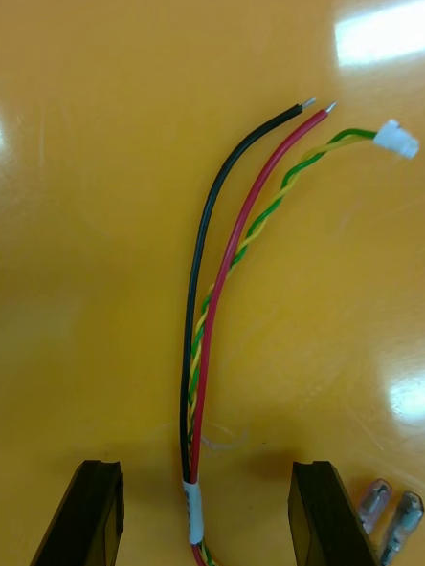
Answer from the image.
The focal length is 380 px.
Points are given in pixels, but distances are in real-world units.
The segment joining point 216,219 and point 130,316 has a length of 0.032 metres.
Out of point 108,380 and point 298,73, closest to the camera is point 298,73.
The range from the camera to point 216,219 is 0.086 metres.
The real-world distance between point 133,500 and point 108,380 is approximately 0.041 metres.
